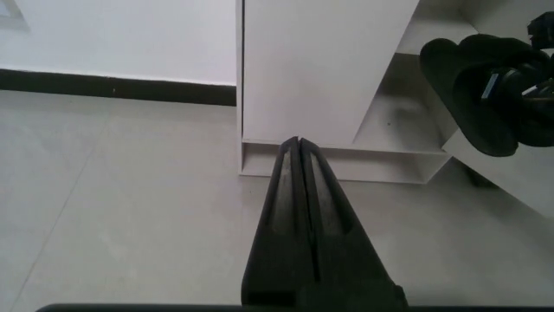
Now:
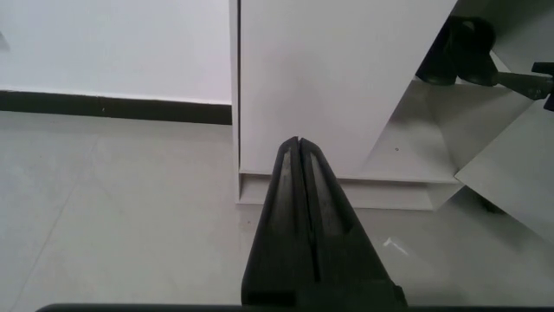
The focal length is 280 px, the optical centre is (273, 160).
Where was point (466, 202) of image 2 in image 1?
[454, 176]
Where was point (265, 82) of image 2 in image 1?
[267, 51]
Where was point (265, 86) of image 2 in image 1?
[267, 55]
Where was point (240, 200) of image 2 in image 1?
[242, 171]
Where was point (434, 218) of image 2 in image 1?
[424, 190]
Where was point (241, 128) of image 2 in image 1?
[245, 97]
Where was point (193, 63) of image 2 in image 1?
[199, 45]
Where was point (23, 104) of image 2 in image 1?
[39, 85]
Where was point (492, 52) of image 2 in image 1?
[473, 30]
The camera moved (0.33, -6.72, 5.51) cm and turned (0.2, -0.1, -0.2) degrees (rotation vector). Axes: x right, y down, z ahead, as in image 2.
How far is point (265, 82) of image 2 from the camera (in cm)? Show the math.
In image 1: (267, 51)
Lens distortion: small
With the camera's turn undone = (267, 51) rotated by (-0.2, 0.1, 0.2) degrees = (268, 52)
Shift in y = 52 - 82 = -30 px
Pixels from centre = 52 - 160 = -108 px
Depth = (focal length · move down - pixels from centre · move ahead) / shift = (280 · (-6.72) - (-108) · 5.51) / (-30) = (-1881.6 - (-595.08)) / (-30) = -1286.52 / (-30) = 42.9 cm
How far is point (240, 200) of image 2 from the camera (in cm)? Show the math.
In image 1: (242, 171)
Lens distortion: small
With the camera's turn undone = (242, 171) rotated by (-0.2, 0.1, 0.2) degrees = (242, 172)
Shift in y = 172 - 200 = -28 px
Pixels from centre = 172 - 160 = 12 px
Depth = (focal length · move down - pixels from centre · move ahead) / shift = (280 · (-6.72) - 12 · 5.51) / (-28) = (-1881.6 - 66.12) / (-28) = -1947.72 / (-28) = 69.6 cm
